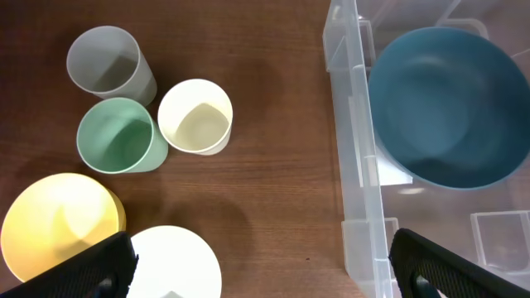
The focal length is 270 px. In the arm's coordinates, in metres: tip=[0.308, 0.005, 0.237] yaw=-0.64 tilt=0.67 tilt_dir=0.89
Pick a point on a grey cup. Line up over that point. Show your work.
Grey cup: pixel (108, 64)
Going straight down, the gripper lands at: (259, 219)
Error right in the image ~ -0.189 m
Error up in the image ~ 0.186 m
Image right, in the arm's axes = (cos(yaw), sin(yaw)) = (cos(-0.64), sin(-0.64)) = (0.802, -0.597)
Image up, in the arm's axes = (-sin(yaw), cos(yaw)) = (0.597, 0.802)
Move = error right * image right + error up * image up = -0.189 * (0.802, -0.597) + 0.186 * (0.597, 0.802) = (-0.041, 0.262) m
Goal = tip + move = (0.308, 0.005) + (-0.041, 0.262) = (0.267, 0.267) m
Length of the move = sqrt((-0.041)**2 + 0.262**2) = 0.265 m
Already lined up (within 0.02 m)? 0.265 >= 0.02, so no
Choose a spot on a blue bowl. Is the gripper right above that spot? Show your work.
Blue bowl: pixel (444, 104)
Going straight down, the gripper lands at: (259, 219)
Error right in the image ~ 0.258 m
Error up in the image ~ 0.157 m
Image right, in the arm's axes = (cos(yaw), sin(yaw)) = (cos(-0.64), sin(-0.64)) = (0.802, -0.597)
Image up, in the arm's axes = (-sin(yaw), cos(yaw)) = (0.597, 0.802)
Move = error right * image right + error up * image up = 0.258 * (0.802, -0.597) + 0.157 * (0.597, 0.802) = (0.301, -0.028) m
Goal = tip + move = (0.308, 0.005) + (0.301, -0.028) = (0.609, -0.023) m
Length of the move = sqrt(0.301**2 + (-0.028)**2) = 0.302 m
Lined up (within 0.02 m)? 0.302 >= 0.02, so no
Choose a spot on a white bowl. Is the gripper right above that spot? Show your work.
White bowl: pixel (179, 265)
Going straight down, the gripper lands at: (259, 219)
Error right in the image ~ -0.096 m
Error up in the image ~ -0.055 m
Image right, in the arm's axes = (cos(yaw), sin(yaw)) = (cos(-0.64), sin(-0.64)) = (0.802, -0.597)
Image up, in the arm's axes = (-sin(yaw), cos(yaw)) = (0.597, 0.802)
Move = error right * image right + error up * image up = -0.096 * (0.802, -0.597) + (-0.055) * (0.597, 0.802) = (-0.110, 0.013) m
Goal = tip + move = (0.308, 0.005) + (-0.110, 0.013) = (0.198, 0.018) m
Length of the move = sqrt((-0.110)**2 + 0.013**2) = 0.111 m
Lined up (within 0.02 m)? 0.111 >= 0.02, so no
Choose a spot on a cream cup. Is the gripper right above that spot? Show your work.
Cream cup: pixel (196, 116)
Going straight down, the gripper lands at: (259, 219)
Error right in the image ~ -0.084 m
Error up in the image ~ 0.129 m
Image right, in the arm's axes = (cos(yaw), sin(yaw)) = (cos(-0.64), sin(-0.64)) = (0.802, -0.597)
Image up, in the arm's axes = (-sin(yaw), cos(yaw)) = (0.597, 0.802)
Move = error right * image right + error up * image up = -0.084 * (0.802, -0.597) + 0.129 * (0.597, 0.802) = (0.010, 0.154) m
Goal = tip + move = (0.308, 0.005) + (0.010, 0.154) = (0.318, 0.159) m
Length of the move = sqrt(0.010**2 + 0.154**2) = 0.154 m
Lined up (within 0.02 m)? 0.154 >= 0.02, so no
